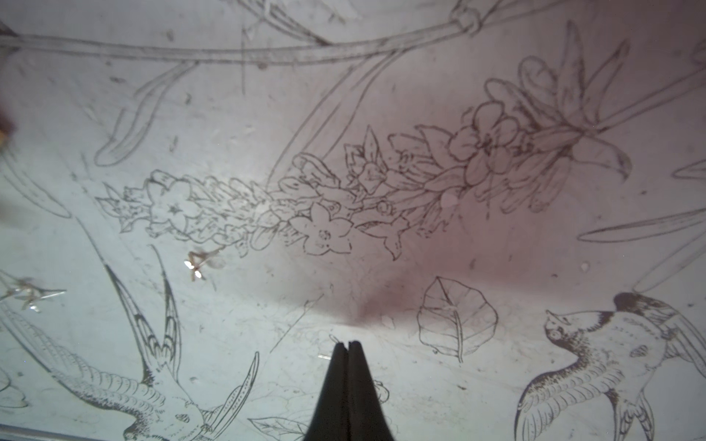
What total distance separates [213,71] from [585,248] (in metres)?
0.132

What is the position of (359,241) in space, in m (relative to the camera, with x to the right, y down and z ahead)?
(0.005, 0.008, 0.089)

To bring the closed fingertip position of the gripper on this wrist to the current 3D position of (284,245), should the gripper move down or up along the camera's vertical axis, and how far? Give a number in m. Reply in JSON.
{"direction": "up", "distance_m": 0.041}

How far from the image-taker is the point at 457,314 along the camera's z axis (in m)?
0.103

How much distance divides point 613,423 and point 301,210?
0.200 m

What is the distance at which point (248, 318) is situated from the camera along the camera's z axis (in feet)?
0.352

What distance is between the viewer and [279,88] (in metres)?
0.069

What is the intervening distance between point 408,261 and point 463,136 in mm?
44

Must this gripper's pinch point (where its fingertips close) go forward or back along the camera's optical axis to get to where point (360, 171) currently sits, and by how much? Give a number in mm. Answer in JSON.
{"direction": "back", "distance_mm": 17}

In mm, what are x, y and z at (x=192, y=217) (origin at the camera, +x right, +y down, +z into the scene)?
(-54, 1, 87)

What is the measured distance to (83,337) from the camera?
115 millimetres

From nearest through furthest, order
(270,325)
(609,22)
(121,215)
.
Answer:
(609,22) → (121,215) → (270,325)

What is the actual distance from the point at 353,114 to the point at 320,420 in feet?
0.248

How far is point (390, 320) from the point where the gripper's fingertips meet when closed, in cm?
2.3

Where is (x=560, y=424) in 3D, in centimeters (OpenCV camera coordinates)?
(11.9, 10.8, 13.7)

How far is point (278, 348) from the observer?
0.379 ft

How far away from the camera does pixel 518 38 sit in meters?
0.063

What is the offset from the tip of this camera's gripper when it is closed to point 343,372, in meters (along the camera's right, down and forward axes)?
(-0.001, -0.005, -0.018)

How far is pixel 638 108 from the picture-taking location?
6.9 cm

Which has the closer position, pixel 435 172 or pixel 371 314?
pixel 435 172

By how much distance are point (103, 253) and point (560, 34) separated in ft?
0.523

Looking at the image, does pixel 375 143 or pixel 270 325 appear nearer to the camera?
pixel 375 143

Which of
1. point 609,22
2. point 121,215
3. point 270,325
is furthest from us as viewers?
point 270,325

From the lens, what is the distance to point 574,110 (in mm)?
70

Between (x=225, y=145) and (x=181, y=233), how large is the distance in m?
0.037

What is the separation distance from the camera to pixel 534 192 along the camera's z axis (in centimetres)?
8.0

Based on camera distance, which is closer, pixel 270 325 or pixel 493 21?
pixel 493 21
